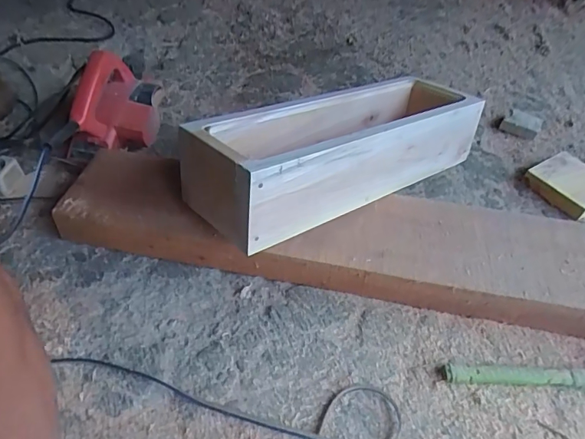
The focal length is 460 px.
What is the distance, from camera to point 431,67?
1089 mm

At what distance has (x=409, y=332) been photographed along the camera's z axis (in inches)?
23.70

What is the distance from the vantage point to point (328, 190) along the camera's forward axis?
583 mm

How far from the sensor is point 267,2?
4.162 ft

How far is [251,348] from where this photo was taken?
57.6 cm

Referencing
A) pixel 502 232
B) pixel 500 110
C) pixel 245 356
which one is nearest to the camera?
pixel 245 356

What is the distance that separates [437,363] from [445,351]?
2.3 cm

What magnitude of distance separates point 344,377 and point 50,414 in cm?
35.5

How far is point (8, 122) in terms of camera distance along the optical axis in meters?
0.830

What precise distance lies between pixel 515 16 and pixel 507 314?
102.7 cm

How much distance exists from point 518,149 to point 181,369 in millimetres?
733

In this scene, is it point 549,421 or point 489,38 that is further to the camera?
point 489,38

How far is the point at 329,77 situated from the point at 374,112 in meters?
0.273

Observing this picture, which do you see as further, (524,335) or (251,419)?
(524,335)

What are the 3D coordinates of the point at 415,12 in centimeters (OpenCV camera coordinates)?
(34.4, -57.7, 128.5)

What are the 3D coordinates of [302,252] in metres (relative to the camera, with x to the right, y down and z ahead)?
(0.013, 0.044, 0.599)

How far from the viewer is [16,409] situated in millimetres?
266

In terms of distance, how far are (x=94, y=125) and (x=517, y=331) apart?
71.4cm

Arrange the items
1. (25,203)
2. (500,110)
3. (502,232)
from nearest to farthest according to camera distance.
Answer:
(502,232) → (25,203) → (500,110)

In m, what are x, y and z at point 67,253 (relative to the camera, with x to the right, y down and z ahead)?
(-0.329, 0.050, 0.661)

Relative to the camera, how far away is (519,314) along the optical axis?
0.598 m

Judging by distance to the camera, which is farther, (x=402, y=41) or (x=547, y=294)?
(x=402, y=41)

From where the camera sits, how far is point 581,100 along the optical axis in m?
1.015
